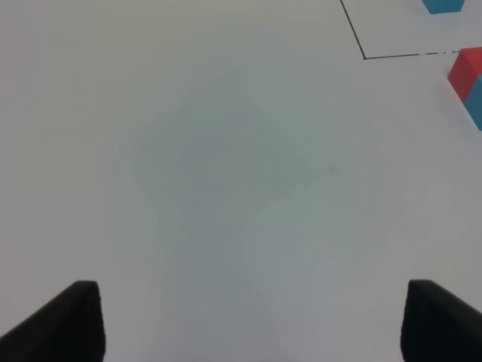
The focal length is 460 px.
(1) Would you say the red block at (466,72) is left or right of the gripper?
Solution: right
(2) How far is it, along the gripper's heading, from the fingertips to the red block at (466,72) (inches)?
Solution: 14.5 in
